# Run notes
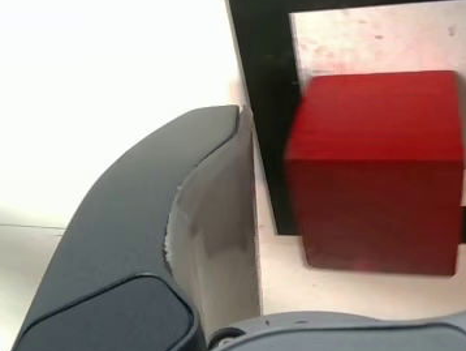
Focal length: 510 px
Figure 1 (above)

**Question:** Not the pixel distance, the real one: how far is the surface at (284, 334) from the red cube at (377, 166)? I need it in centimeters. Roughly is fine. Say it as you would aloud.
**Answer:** six centimetres

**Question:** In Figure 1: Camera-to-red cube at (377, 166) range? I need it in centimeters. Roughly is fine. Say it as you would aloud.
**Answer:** eleven centimetres

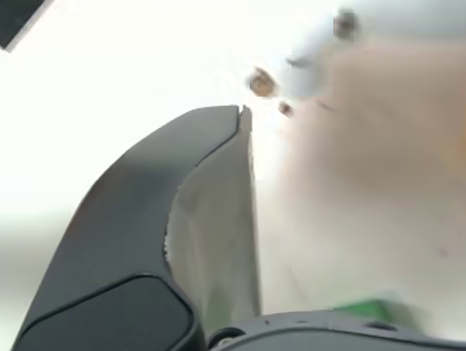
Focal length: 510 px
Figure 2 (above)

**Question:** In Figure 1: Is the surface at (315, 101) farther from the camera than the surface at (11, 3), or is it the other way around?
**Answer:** the surface at (11, 3)

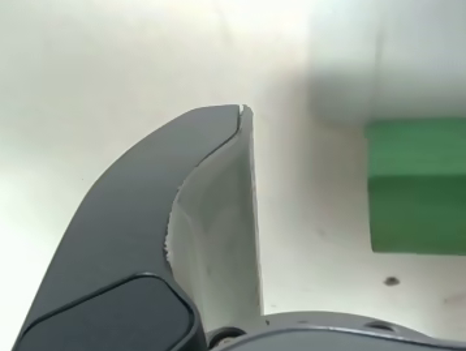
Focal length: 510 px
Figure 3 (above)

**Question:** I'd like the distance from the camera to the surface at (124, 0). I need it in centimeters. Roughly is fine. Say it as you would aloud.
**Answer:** twenty-one centimetres

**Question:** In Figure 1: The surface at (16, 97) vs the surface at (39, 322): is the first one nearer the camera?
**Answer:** no

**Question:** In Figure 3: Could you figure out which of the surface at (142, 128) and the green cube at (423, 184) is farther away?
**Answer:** the surface at (142, 128)

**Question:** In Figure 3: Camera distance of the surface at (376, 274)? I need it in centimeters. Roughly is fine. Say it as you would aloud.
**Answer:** twenty-seven centimetres

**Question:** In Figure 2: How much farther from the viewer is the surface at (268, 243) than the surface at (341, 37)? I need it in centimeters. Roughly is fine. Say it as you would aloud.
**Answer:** seven centimetres

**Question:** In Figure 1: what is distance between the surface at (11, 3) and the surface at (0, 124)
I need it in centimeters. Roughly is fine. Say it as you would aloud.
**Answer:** six centimetres

